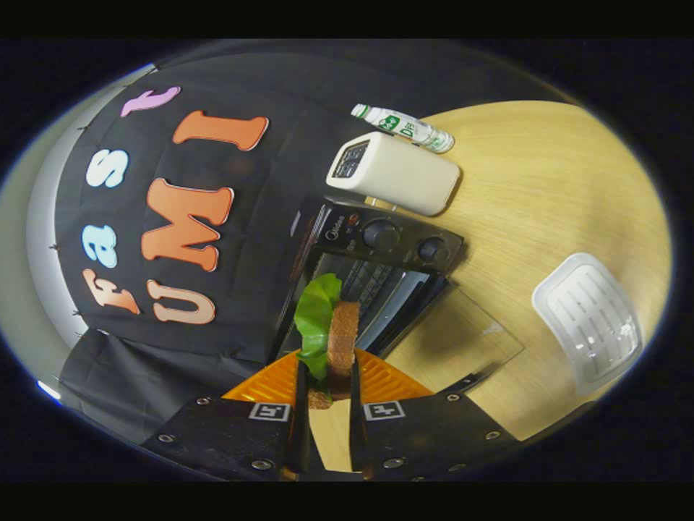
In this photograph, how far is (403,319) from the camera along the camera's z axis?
0.33 meters

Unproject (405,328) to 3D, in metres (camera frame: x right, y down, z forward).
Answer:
(0.088, 0.113, 0.330)

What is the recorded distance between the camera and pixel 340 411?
1.562ft

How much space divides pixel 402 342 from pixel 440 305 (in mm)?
104

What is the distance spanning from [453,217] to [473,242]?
66 millimetres

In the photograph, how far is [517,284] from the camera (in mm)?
199

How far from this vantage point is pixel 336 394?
11.5 cm

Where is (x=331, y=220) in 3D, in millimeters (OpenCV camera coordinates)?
(-14, -44, 222)

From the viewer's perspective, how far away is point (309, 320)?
128mm

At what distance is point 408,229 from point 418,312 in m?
0.14

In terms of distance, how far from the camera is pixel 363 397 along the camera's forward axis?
0.08 metres

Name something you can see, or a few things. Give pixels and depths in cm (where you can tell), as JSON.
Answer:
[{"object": "tabletop", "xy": [546, 210]}, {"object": "sandwich", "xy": [342, 340], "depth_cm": 11.7}, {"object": "white tray", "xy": [589, 322]}, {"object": "cream toaster", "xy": [394, 172], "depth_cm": 28.7}, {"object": "bottle", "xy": [403, 128], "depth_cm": 33.4}, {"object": "toaster oven", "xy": [376, 278]}]

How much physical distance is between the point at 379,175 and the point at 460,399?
0.28 m

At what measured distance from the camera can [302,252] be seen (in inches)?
9.64

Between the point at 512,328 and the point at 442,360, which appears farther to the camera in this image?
the point at 442,360

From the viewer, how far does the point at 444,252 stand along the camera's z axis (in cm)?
25.9

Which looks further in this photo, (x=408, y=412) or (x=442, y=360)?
(x=442, y=360)

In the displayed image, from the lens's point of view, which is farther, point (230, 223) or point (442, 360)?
point (230, 223)
